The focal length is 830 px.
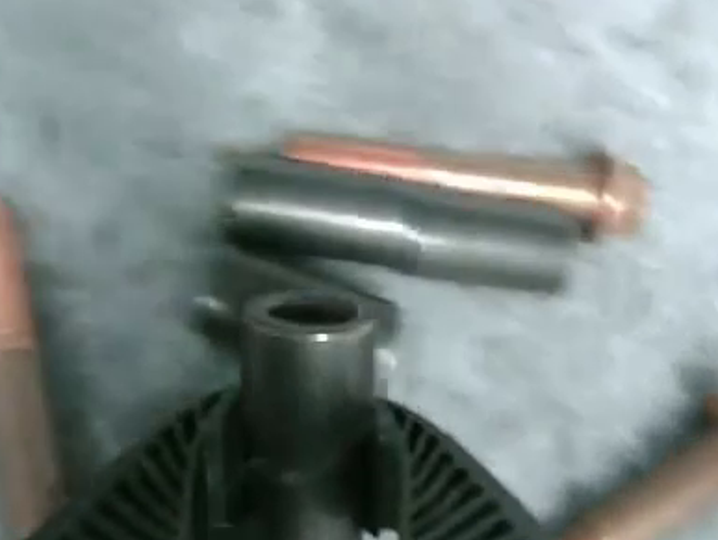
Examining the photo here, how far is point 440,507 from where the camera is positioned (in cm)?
9.8

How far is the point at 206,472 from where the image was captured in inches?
4.17

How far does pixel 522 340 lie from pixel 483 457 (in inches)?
0.99

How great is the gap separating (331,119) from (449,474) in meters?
0.092

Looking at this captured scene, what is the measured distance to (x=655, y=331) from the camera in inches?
6.86

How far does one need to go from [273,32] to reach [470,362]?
0.080 metres

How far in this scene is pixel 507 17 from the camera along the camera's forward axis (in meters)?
0.193

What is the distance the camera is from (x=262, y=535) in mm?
113

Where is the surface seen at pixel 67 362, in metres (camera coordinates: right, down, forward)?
(-0.050, 0.016, 0.144)

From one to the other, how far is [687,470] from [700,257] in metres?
0.050

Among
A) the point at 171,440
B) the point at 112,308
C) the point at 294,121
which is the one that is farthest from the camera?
the point at 294,121

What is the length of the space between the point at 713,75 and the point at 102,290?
15.0cm

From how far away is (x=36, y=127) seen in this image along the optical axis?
15.7 centimetres

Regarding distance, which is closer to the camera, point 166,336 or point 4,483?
point 4,483

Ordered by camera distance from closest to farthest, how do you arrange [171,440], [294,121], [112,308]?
[171,440], [112,308], [294,121]

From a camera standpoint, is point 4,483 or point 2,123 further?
point 2,123

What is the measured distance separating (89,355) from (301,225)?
4.3 centimetres

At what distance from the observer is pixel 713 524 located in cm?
16.2

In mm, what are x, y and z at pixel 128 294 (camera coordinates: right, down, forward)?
(-42, 4, 151)

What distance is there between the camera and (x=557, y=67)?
192 millimetres

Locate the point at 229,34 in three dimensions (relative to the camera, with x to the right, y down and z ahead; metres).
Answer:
(-0.027, -0.049, 0.175)

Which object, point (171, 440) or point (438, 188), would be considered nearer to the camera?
point (171, 440)

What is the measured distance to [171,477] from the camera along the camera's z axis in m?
0.101
